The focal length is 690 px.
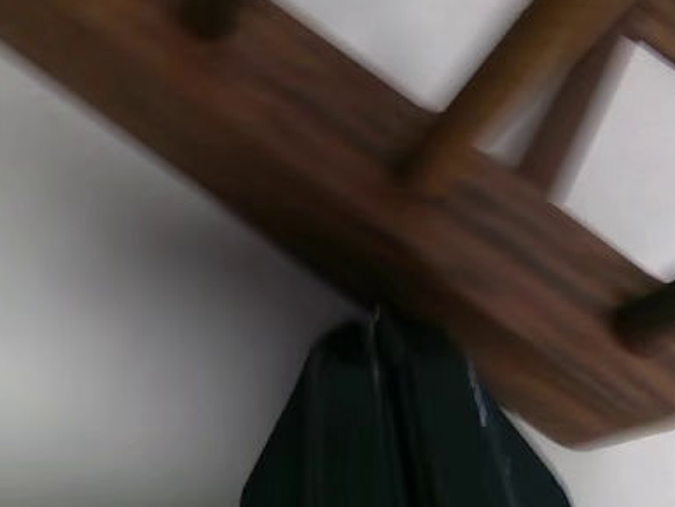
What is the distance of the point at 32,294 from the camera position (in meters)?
0.091

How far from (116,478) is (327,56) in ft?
0.206

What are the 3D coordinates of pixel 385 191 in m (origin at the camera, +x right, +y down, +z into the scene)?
(0.006, -0.008, 0.090)

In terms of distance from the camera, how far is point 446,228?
0.092 metres

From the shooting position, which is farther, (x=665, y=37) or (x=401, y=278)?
(x=665, y=37)

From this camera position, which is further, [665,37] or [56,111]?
[665,37]

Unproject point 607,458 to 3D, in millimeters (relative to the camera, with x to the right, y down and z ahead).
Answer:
(41, 32, 106)

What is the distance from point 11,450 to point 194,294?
31 mm

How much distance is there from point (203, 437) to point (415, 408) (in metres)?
0.036

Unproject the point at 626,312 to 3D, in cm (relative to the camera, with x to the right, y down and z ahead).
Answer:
(3.8, 0.8, 9.4)

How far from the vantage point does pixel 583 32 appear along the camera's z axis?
6.7 centimetres

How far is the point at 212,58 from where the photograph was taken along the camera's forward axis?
0.305 feet

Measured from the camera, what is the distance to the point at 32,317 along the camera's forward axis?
3.54 inches

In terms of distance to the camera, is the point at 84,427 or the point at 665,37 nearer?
the point at 84,427

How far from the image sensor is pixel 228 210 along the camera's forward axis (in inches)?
4.10

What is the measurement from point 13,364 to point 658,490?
9.5 cm

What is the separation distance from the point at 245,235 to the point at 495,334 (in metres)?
0.039

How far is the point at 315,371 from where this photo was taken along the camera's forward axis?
7.2 cm

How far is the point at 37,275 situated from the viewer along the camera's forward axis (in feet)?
0.302

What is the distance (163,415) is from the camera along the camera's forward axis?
90 mm
